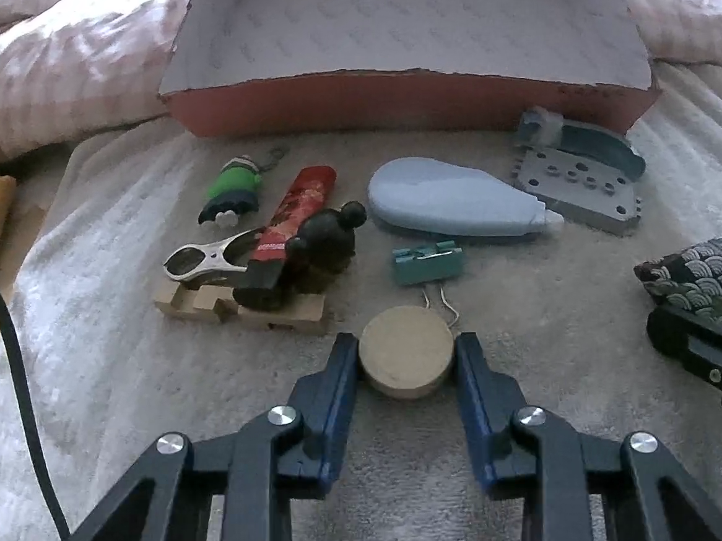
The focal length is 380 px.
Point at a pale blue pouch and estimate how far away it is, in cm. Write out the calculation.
Pixel: (446, 205)
Endpoints: (367, 188), (563, 218)
Apparent span = √((563 - 367)² + (218 - 188)²) = 198 px
Physical span ≈ 8.5 cm
Distance from the camera = focal length × physical span / apparent span = 380 × 8.5 / 198 = 16.3 cm
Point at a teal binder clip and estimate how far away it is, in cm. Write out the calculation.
Pixel: (427, 264)
Endpoints: (392, 270), (464, 257)
Apparent span = √((464 - 392)² + (270 - 257)²) = 73 px
Physical span ≈ 2.8 cm
Distance from the camera = focal length × physical span / apparent span = 380 × 2.8 / 73 = 14.6 cm
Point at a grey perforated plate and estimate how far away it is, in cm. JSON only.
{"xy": [581, 189], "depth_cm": 16.9}
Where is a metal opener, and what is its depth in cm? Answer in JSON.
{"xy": [204, 260], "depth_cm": 14.4}
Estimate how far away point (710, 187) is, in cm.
18.0
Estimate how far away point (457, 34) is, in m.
0.227
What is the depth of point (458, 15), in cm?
23.4
